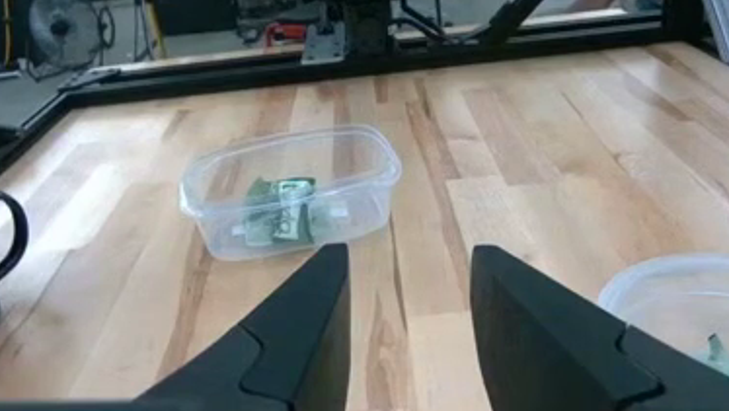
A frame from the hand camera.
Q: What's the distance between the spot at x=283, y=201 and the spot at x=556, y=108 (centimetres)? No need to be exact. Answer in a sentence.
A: Between the spot at x=283, y=201 and the spot at x=556, y=108, the distance is 27 cm.
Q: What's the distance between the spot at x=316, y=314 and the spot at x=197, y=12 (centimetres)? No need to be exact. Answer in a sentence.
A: Between the spot at x=316, y=314 and the spot at x=197, y=12, the distance is 104 cm.
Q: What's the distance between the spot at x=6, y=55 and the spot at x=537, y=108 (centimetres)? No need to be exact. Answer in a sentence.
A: Between the spot at x=6, y=55 and the spot at x=537, y=108, the distance is 328 cm.
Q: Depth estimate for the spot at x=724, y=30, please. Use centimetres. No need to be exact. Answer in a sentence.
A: Looking through the camera, the spot at x=724, y=30 is about 61 cm away.
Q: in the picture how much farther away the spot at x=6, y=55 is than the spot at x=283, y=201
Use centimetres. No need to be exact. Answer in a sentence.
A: The spot at x=6, y=55 sits deeper in the scene than the spot at x=283, y=201, by 269 cm.
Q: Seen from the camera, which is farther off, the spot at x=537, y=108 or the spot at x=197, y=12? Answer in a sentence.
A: Of the two, the spot at x=537, y=108 and the spot at x=197, y=12, the farther is the spot at x=197, y=12.
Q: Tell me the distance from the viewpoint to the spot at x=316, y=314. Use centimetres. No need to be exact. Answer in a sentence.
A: The estimated depth of the spot at x=316, y=314 from the camera is 8 cm.
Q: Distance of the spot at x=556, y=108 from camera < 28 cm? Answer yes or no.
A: No.
